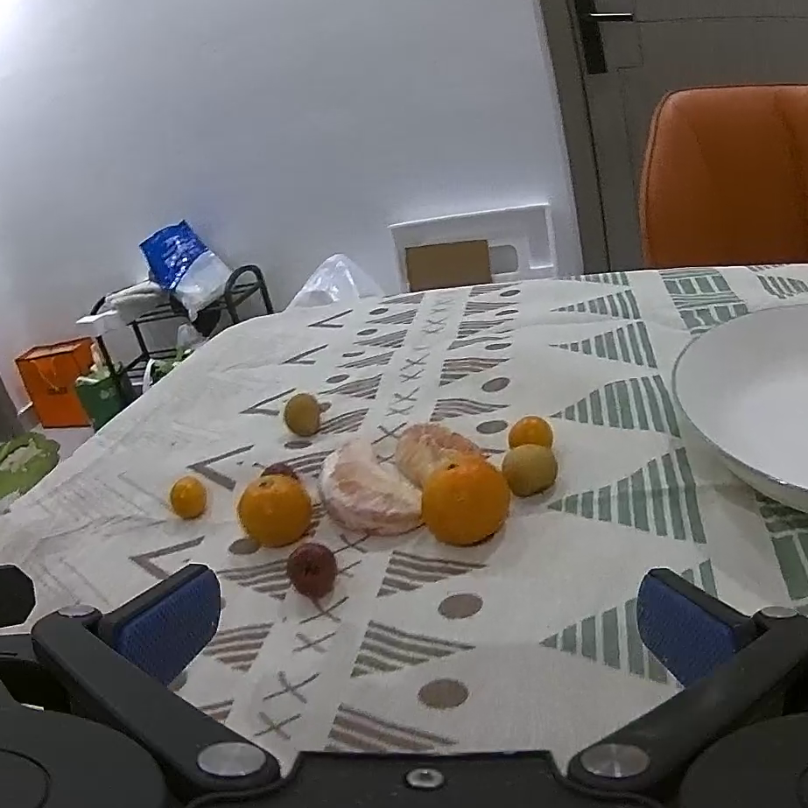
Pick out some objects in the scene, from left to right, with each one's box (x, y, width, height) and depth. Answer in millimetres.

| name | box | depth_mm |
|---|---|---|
| orange bag | [16, 338, 78, 90] | 2315 |
| blue plastic bag | [140, 221, 68, 70] | 1880 |
| peeled citrus fruit | [168, 476, 39, 43] | 368 |
| peeled citrus fruit | [236, 474, 76, 73] | 325 |
| green round fruit | [284, 392, 38, 45] | 421 |
| peeled citrus fruit | [422, 457, 89, 88] | 295 |
| green round fruit | [502, 445, 56, 52] | 321 |
| peeled citrus fruit | [509, 416, 45, 32] | 347 |

